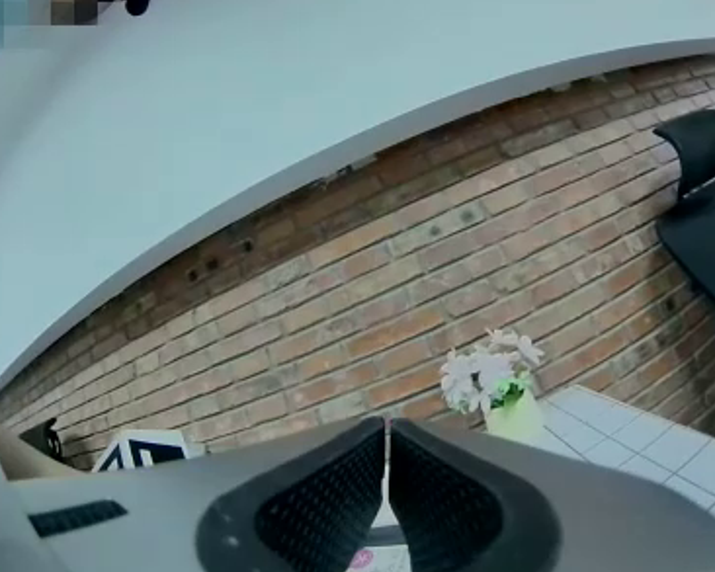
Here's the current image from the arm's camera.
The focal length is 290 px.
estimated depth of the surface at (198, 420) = 74.1 centimeters
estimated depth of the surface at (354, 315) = 67.4 centimeters
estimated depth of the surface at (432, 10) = 56.9 centimeters
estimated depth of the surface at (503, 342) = 51.9 centimeters
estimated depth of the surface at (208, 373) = 74.8 centimeters
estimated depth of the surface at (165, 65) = 71.4 centimeters
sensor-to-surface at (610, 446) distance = 29.4 centimeters
